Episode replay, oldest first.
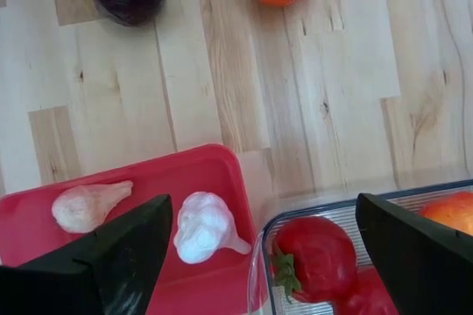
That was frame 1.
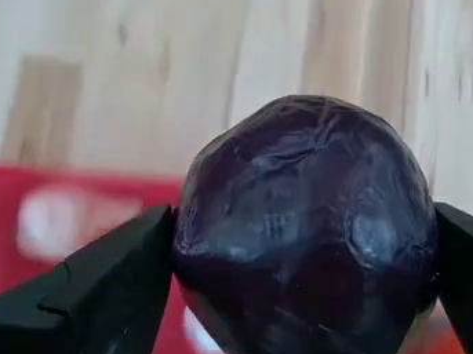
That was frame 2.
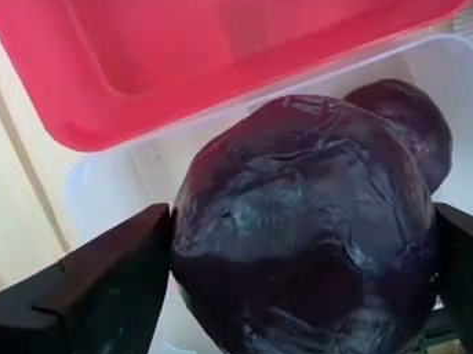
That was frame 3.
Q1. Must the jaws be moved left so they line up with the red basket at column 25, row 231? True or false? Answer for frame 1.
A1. true

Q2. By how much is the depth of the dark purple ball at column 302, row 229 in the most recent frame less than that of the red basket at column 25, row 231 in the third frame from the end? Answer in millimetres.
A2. 134

